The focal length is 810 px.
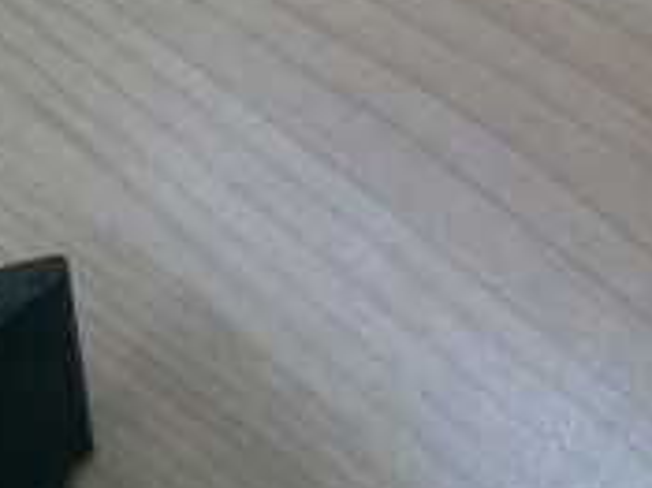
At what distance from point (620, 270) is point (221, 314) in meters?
0.052

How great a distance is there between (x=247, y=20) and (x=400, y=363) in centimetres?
6.0

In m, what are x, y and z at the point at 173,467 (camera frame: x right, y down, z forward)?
(-0.018, 0.027, 0.099)

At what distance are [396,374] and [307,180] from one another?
30 millimetres

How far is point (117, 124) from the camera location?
12.1 centimetres

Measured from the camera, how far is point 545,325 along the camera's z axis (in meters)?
0.102

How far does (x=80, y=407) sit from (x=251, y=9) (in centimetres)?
6.6

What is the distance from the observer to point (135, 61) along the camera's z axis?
0.126 metres

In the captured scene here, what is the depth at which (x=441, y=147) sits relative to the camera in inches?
4.50

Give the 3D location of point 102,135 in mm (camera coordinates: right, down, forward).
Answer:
(-32, -16, 120)

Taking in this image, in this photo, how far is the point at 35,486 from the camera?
0.260ft

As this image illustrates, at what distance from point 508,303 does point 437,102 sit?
0.033 meters

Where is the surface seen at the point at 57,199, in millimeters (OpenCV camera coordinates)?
(-37, -6, 116)

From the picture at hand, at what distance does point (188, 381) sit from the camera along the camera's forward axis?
0.103 meters

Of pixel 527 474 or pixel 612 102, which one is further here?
pixel 612 102

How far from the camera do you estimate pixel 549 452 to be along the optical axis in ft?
0.312

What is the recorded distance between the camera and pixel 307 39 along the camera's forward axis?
125 millimetres

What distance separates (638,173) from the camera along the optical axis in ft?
0.359

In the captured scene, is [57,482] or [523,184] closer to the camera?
[57,482]

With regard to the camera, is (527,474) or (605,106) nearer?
(527,474)
